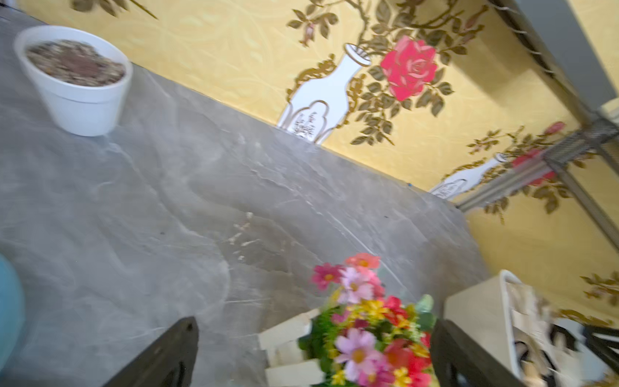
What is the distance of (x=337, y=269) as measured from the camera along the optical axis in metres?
0.232

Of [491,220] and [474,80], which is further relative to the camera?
[491,220]

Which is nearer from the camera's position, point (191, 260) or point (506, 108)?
point (191, 260)

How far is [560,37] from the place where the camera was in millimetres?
303

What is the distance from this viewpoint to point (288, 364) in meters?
0.268

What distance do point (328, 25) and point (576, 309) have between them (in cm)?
85.4

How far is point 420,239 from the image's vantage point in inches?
24.62

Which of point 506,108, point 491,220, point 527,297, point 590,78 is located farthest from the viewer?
point 491,220

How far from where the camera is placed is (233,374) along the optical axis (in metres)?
0.278

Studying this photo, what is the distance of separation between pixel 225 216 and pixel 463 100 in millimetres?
564

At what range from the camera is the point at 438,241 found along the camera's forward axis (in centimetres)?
66.6

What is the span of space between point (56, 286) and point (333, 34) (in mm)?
489

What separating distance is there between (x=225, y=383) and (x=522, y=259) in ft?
2.792

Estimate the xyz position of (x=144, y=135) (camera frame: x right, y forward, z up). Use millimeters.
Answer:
(-244, 366, 81)

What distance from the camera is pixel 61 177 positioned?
28.4cm

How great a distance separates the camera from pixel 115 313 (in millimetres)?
251

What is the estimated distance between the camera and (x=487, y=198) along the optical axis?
832mm

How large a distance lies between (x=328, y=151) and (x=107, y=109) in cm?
42.2

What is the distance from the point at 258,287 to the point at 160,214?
15.7 cm

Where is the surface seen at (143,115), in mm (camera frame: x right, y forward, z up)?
(-255, 380, 112)

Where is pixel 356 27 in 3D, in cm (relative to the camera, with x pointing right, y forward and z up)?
(8.3, 42.7, 27.0)

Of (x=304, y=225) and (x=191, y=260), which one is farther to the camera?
(x=304, y=225)

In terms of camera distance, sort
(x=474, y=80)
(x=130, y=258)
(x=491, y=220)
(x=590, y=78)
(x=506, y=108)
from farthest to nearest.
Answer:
(x=491, y=220)
(x=506, y=108)
(x=474, y=80)
(x=590, y=78)
(x=130, y=258)
